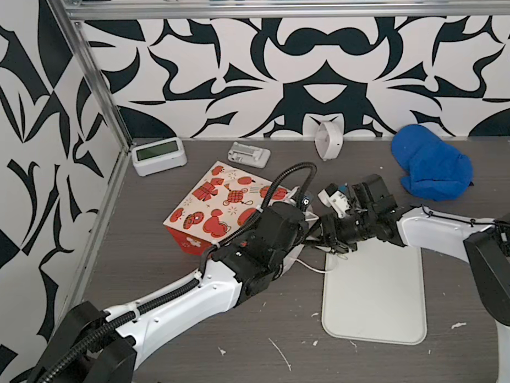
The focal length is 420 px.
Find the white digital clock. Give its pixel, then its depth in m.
(147, 159), 1.120 m
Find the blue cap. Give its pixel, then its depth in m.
(427, 162), 1.122 m
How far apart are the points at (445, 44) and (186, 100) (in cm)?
70.6
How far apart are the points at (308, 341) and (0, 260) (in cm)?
61.8
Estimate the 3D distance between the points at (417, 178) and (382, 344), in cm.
43.1
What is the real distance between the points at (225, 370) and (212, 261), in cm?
36.0
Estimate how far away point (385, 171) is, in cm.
116.0
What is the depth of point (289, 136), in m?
1.280
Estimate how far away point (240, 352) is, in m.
0.851
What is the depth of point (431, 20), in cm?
99.9
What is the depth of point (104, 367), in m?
0.415
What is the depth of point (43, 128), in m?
0.889
